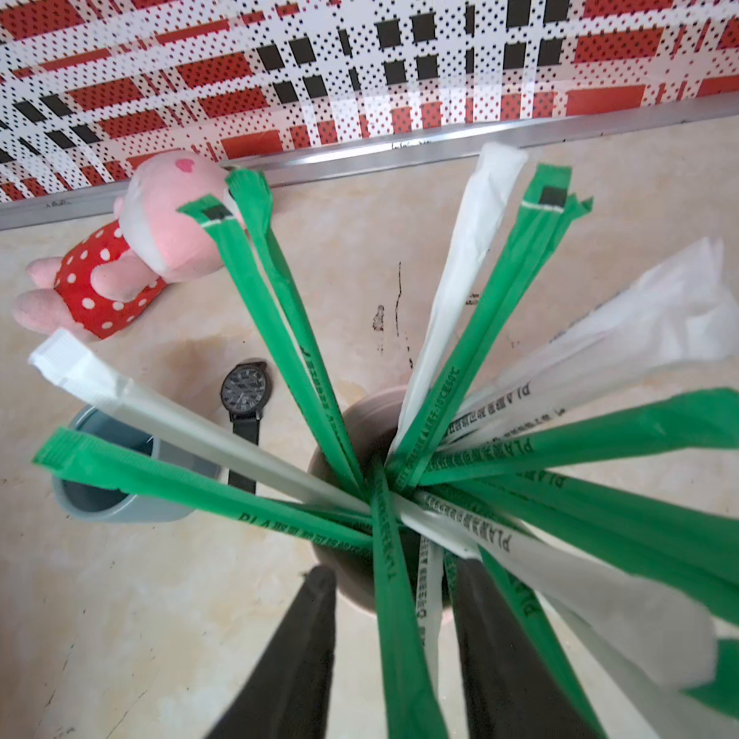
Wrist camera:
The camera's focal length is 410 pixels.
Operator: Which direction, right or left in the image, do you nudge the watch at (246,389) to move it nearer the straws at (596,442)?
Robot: right
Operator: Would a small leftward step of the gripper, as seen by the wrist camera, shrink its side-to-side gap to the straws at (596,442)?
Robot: no
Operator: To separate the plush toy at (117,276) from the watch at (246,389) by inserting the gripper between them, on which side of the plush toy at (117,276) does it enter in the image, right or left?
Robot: right
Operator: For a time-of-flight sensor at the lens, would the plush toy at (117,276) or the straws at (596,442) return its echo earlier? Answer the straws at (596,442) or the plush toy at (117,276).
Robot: the straws
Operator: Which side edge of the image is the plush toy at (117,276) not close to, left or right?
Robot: right
